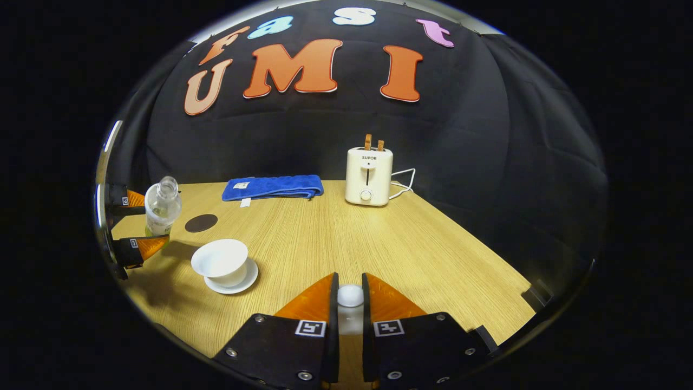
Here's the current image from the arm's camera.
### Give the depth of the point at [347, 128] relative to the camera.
0.553 meters

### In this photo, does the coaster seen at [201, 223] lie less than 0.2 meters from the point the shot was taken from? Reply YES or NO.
NO

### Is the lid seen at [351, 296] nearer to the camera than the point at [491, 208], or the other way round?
the lid seen at [351, 296]

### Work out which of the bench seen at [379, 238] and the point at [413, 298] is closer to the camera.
the point at [413, 298]

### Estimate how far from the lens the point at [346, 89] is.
0.459 meters

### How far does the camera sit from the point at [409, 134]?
0.566 meters

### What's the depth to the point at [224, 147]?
0.549 meters

